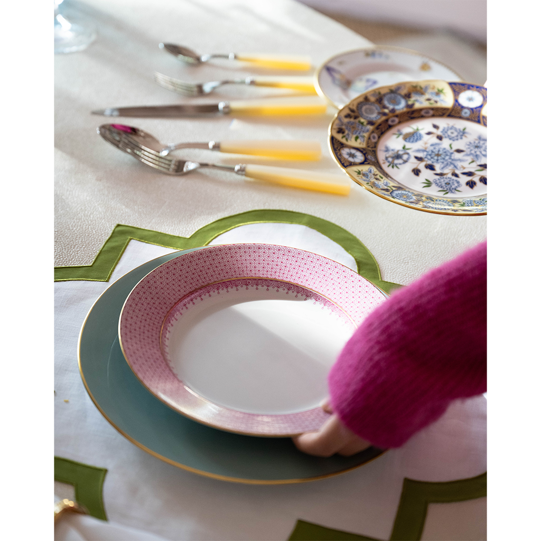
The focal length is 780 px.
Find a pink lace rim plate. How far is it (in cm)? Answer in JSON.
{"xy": [218, 280], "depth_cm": 63.3}
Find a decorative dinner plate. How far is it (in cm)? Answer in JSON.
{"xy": [176, 426], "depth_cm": 54.7}
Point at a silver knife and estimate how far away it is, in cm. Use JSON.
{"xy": [225, 109], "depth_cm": 92.4}
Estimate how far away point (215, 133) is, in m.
0.90
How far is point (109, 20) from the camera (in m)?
1.16
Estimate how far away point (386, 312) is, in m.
0.51
